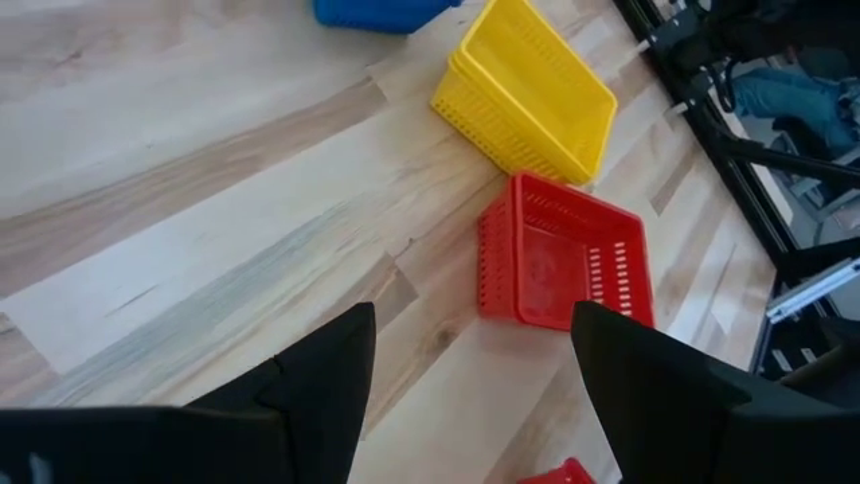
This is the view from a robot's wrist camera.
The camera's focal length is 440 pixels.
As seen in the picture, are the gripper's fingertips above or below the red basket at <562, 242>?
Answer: below
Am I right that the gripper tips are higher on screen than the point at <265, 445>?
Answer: yes
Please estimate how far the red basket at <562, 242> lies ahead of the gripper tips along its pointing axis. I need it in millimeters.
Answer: 291 mm
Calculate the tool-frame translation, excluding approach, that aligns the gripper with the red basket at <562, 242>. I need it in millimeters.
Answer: 110 mm to the right, 81 mm down
